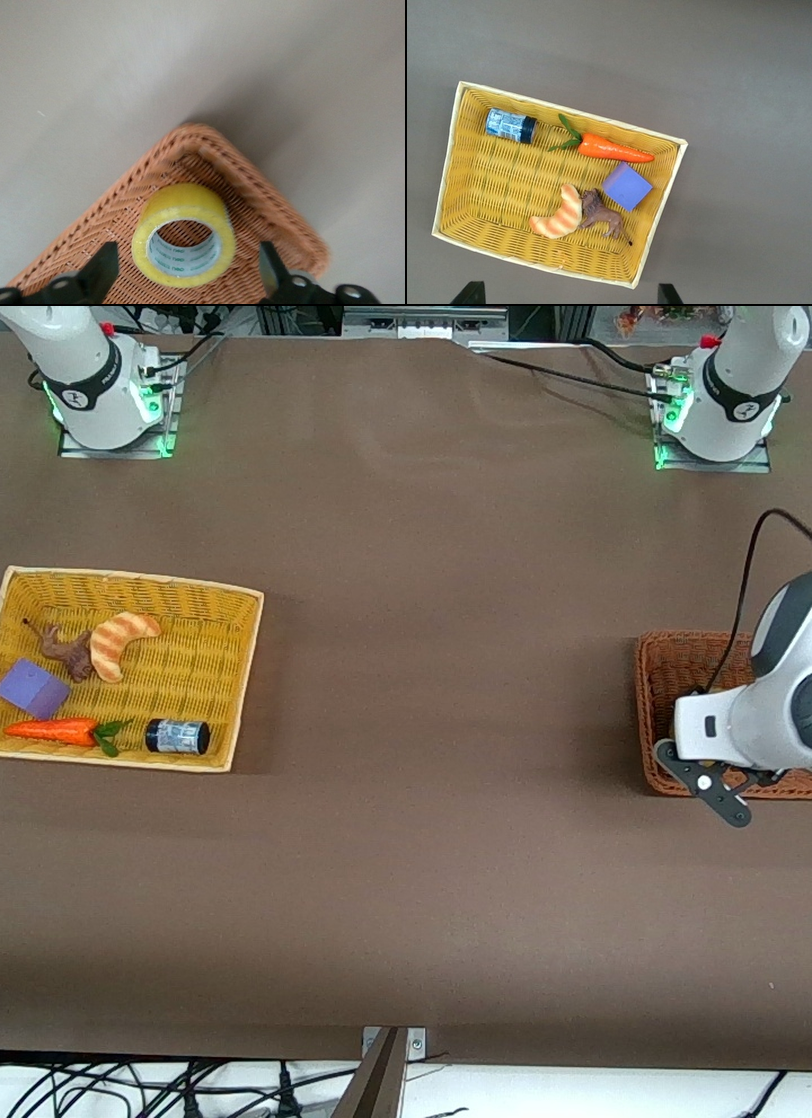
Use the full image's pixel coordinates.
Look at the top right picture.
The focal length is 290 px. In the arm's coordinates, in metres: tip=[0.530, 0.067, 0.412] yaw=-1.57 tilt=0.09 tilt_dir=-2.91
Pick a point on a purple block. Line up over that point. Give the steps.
Purple block: pixel (628, 186)
Spot straight below the gripper: (581, 171)
Gap right in the picture ≈ 0.080 m
Gap up in the picture ≈ -0.016 m
Picture right, in the arm's axes = (cos(yaw), sin(yaw)) = (cos(-1.57), sin(-1.57)) = (0.001, -1.000)
Picture up, in the arm's axes = (-sin(yaw), cos(yaw)) = (1.000, 0.001)
Move = gap right × picture right + gap up × picture up = 0.080 × (0.001, -1.000) + (-0.016) × (1.000, 0.001) = (-0.016, -0.080) m
New position = tip + move = (0.530, 0.067) + (-0.016, -0.080) = (0.514, -0.013) m
Length of the move = √((-0.016)² + (-0.080)²) = 0.082 m
Lined up to begin with (within 0.02 m)? 0.082 ≥ 0.02, so no
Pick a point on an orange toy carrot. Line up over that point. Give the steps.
Orange toy carrot: pixel (615, 147)
Spot straight below the gripper: (581, 171)
Gap right in the picture ≈ 0.061 m
Gap up in the picture ≈ 0.047 m
Picture right, in the arm's axes = (cos(yaw), sin(yaw)) = (cos(-1.57), sin(-1.57)) = (0.001, -1.000)
Picture up, in the arm's axes = (-sin(yaw), cos(yaw)) = (1.000, 0.001)
Move = gap right × picture right + gap up × picture up = 0.061 × (0.001, -1.000) + 0.047 × (1.000, 0.001) = (0.047, -0.061) m
New position = tip + move = (0.530, 0.067) + (0.047, -0.061) = (0.577, 0.006) m
Length of the move = √(0.047² + (-0.061)²) = 0.077 m
Lined up to begin with (within 0.02 m)? 0.077 ≥ 0.02, so no
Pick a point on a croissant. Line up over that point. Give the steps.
Croissant: pixel (557, 216)
Spot straight below the gripper: (581, 171)
Gap right in the picture ≈ -0.047 m
Gap up in the picture ≈ -0.081 m
Picture right, in the arm's axes = (cos(yaw), sin(yaw)) = (cos(-1.57), sin(-1.57)) = (0.001, -1.000)
Picture up, in the arm's axes = (-sin(yaw), cos(yaw)) = (1.000, 0.001)
Move = gap right × picture right + gap up × picture up = -0.047 × (0.001, -1.000) + (-0.081) × (1.000, 0.001) = (-0.081, 0.047) m
New position = tip + move = (0.530, 0.067) + (-0.081, 0.047) = (0.449, 0.114) m
Length of the move = √((-0.081)² + 0.047²) = 0.094 m
Lined up to begin with (within 0.02 m)? 0.094 ≥ 0.02, so no
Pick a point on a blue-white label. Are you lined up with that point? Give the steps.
Blue-white label: pixel (511, 125)
Spot straight below the gripper: (581, 171)
Gap right in the picture ≈ -0.115 m
Gap up in the picture ≈ 0.089 m
Picture right, in the arm's axes = (cos(yaw), sin(yaw)) = (cos(-1.57), sin(-1.57)) = (0.001, -1.000)
Picture up, in the arm's axes = (-sin(yaw), cos(yaw)) = (1.000, 0.001)
Move = gap right × picture right + gap up × picture up = -0.115 × (0.001, -1.000) + 0.089 × (1.000, 0.001) = (0.089, 0.115) m
New position = tip + move = (0.530, 0.067) + (0.089, 0.115) = (0.619, 0.182) m
Length of the move = √(0.089² + 0.115²) = 0.145 m
Lined up (within 0.02 m)? 0.145 ≥ 0.02, so no
